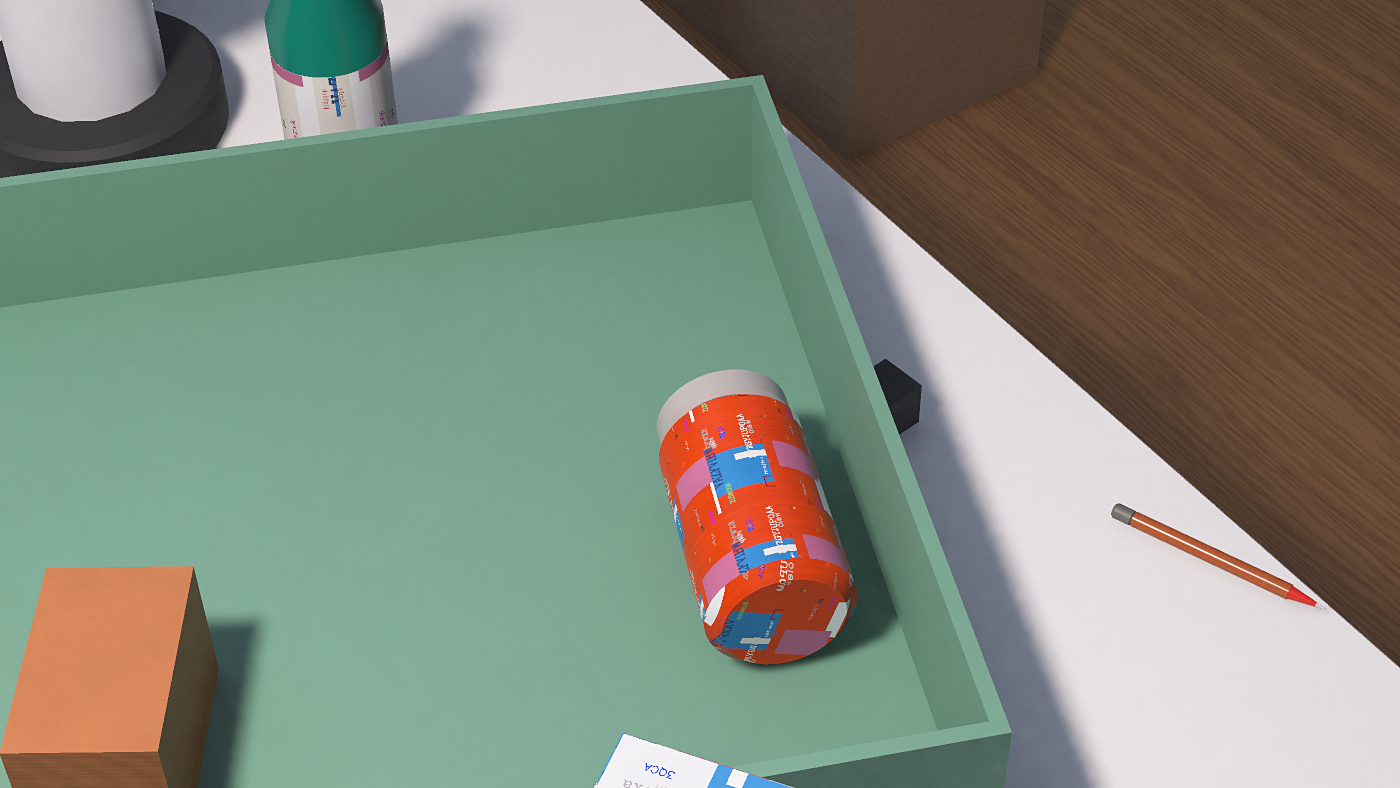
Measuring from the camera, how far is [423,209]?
3.674ft

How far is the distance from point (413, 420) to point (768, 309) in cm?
17.8

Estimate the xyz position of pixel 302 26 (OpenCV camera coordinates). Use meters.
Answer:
(-0.183, -0.169, 1.065)

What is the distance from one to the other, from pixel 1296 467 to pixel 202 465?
1111 millimetres

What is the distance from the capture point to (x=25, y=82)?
114.9cm

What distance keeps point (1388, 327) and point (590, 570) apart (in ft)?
3.972

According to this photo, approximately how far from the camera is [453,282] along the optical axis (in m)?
1.118

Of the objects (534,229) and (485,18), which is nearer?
(534,229)

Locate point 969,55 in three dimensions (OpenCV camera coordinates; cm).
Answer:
(25.3, -31.8, 217.6)

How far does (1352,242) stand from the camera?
208.4 centimetres

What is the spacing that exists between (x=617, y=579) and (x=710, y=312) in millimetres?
171

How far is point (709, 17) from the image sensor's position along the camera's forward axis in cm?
227.9

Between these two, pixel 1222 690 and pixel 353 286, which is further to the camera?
pixel 353 286

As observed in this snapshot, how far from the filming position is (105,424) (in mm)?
1051

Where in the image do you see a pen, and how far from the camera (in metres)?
(1211,555), 0.986 metres

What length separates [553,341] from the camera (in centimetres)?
108.8

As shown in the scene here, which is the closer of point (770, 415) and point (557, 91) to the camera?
point (770, 415)

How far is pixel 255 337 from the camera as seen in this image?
1091 mm
